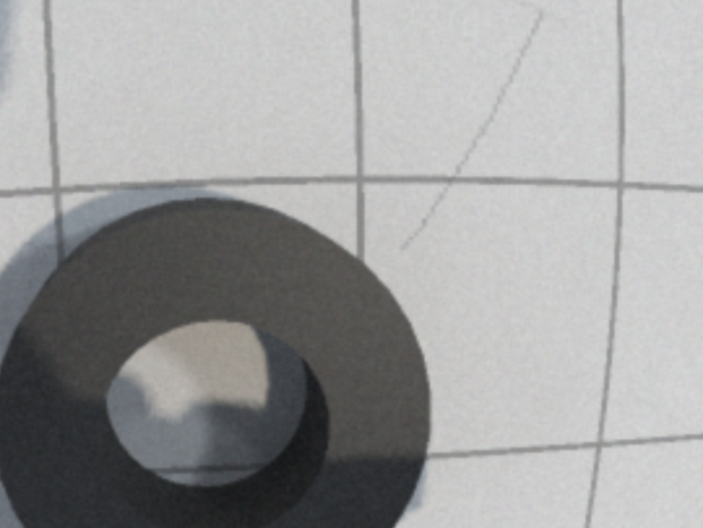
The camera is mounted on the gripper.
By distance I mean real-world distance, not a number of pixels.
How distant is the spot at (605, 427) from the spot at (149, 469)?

Taking depth into account, the spot at (149, 469) and the spot at (605, 427) are 8 cm apart.

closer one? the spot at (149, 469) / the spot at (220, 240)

In this photo, of the spot at (149, 469) and the spot at (220, 240), the one closer to the camera is the spot at (220, 240).

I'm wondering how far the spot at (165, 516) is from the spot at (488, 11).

The direct distance between the spot at (488, 11) and the spot at (165, 516) works out to 9 cm.

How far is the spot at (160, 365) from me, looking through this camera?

The range from the camera to the spot at (160, 365) is 13 cm.

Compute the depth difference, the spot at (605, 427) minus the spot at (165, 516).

The distance from the camera to the spot at (605, 427) minus the distance to the spot at (165, 516) comes out to 3 cm.

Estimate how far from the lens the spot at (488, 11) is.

From where the picture was taken, the spot at (488, 11) is about 13 cm away.

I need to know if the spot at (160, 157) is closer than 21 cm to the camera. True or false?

true

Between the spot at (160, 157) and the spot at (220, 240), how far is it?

The real-world distance between the spot at (220, 240) and the spot at (160, 157) is approximately 2 cm.

